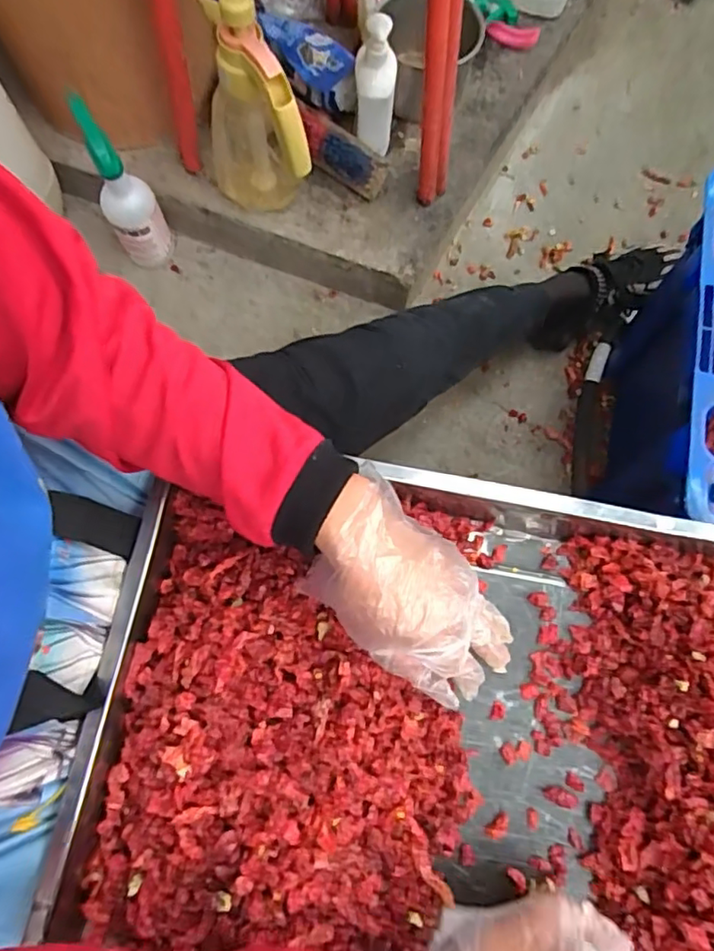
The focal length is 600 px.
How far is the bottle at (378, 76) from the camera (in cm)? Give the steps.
Edges: (376, 12), (376, 154)
True size ≈ 19.7 cm
Apparent size = 154 − 12 = 142 px
Distance from the camera = focal length × true size / apparent size = 600 × 19.7 / 142 = 83.2 cm
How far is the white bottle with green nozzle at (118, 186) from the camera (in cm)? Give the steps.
Edges: (67, 98), (166, 263)
True size ≈ 26.7 cm
Apparent size = √((166 − 67)² + (263 − 98)²) = 192 px
Distance from the camera = focal length × true size / apparent size = 600 × 26.7 / 192 = 83.4 cm
